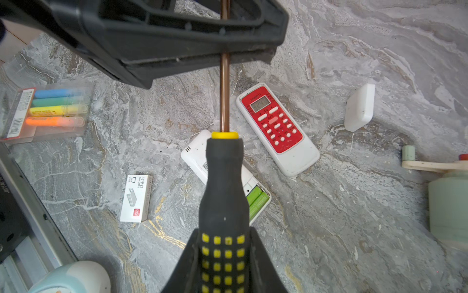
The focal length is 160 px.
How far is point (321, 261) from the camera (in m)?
0.191
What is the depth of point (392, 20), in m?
0.279
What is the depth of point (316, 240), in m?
0.198
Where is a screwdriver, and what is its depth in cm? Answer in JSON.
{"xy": [223, 240], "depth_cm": 7.0}
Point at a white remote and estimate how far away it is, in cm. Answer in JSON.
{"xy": [295, 153], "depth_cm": 21.5}
